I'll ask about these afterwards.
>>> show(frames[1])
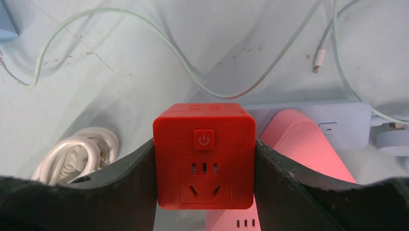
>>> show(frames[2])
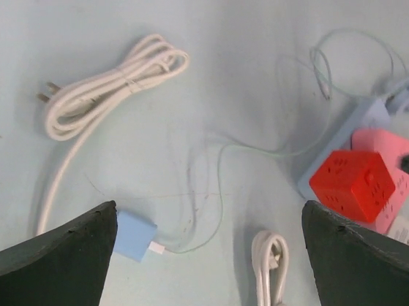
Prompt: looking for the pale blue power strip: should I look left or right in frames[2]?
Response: Right

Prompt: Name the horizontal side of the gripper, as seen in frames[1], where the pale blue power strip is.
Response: Left

